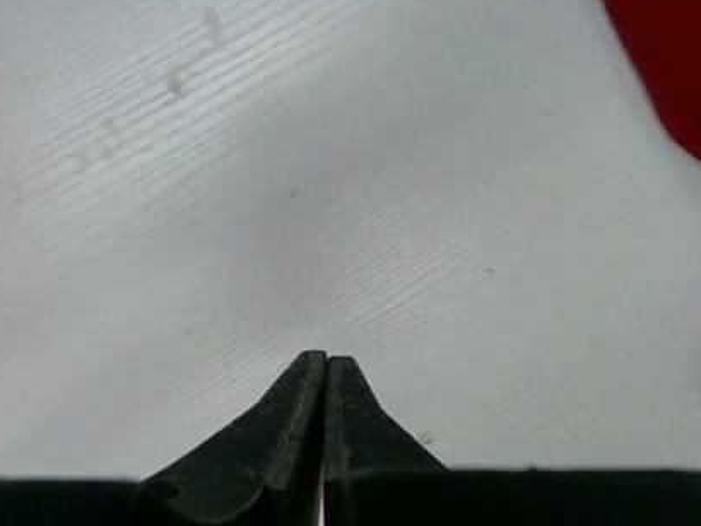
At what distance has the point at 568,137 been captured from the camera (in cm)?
28.8

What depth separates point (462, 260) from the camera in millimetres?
295

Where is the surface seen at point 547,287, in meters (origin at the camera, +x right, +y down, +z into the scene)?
(0.090, 0.011, 0.303)

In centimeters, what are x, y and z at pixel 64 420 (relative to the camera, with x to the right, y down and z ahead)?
(-12.7, 7.0, 29.1)

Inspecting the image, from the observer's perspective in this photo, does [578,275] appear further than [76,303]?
Yes

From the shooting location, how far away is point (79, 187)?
0.887 ft

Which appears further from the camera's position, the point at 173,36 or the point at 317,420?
the point at 173,36

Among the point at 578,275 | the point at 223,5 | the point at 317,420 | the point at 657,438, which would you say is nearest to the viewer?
the point at 317,420

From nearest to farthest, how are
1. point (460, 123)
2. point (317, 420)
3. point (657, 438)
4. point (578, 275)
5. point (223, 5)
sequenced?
point (317, 420)
point (223, 5)
point (460, 123)
point (578, 275)
point (657, 438)

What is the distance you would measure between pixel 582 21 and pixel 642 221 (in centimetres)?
9.1

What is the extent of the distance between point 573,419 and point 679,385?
0.06 m

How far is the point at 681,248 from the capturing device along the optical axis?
30.6cm

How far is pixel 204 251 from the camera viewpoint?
282mm

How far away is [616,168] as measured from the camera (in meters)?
0.29

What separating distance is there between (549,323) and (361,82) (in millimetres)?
138

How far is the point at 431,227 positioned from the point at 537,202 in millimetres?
48

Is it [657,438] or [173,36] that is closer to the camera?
[173,36]

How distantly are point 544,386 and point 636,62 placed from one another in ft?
0.49

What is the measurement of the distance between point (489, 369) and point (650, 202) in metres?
0.10

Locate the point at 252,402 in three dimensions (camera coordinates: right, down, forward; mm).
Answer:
(-44, 63, 299)

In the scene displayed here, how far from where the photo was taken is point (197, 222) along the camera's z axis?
27.9cm

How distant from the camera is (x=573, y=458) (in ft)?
1.07

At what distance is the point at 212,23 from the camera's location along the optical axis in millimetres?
262
